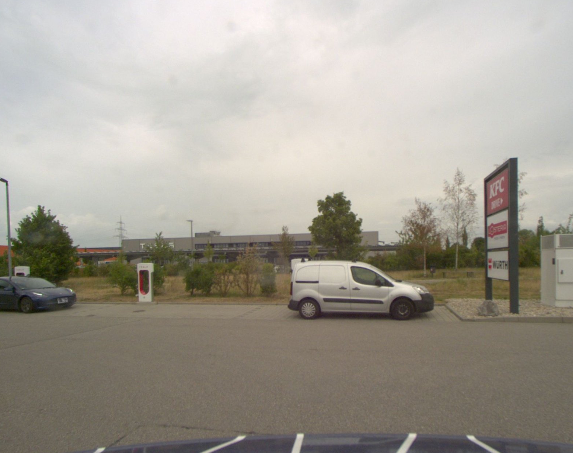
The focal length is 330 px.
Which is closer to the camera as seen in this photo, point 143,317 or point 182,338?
point 182,338

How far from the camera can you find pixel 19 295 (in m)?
13.4

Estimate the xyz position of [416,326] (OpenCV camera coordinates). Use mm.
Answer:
(3680, 2799, 8885)

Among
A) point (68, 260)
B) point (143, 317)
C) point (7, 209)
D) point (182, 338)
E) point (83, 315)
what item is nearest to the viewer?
point (182, 338)

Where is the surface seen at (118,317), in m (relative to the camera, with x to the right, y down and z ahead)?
(-6.21, 3.41, 12.37)

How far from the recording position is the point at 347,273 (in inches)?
379

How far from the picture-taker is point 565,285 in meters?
9.38

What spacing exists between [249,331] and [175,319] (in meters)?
3.92

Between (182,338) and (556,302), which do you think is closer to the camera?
(182,338)

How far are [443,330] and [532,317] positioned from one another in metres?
3.08

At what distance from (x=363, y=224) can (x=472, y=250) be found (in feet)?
74.5

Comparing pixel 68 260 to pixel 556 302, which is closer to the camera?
pixel 556 302

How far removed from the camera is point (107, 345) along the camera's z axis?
291 inches

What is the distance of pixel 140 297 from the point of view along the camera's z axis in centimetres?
1714

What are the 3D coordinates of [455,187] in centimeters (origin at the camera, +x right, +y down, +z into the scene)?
(1483, -336, 2889)

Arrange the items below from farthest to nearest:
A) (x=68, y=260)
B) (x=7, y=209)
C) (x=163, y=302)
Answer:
(x=68, y=260) > (x=7, y=209) > (x=163, y=302)

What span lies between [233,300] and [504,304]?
436 inches

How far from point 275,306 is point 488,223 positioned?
8.20 meters

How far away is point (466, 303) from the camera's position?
11876 millimetres

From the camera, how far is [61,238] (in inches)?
935

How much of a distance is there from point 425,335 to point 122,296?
1560cm

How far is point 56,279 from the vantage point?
23.4 m

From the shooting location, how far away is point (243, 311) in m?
12.4
